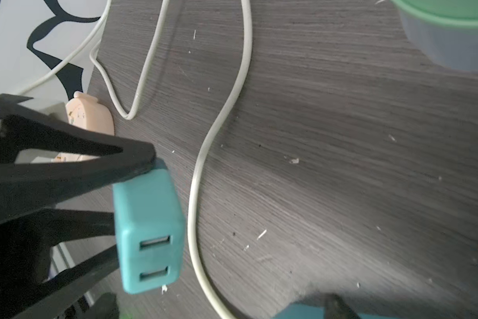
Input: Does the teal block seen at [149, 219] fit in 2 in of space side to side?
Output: Yes
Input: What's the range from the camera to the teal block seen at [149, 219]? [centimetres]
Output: 10.6 cm
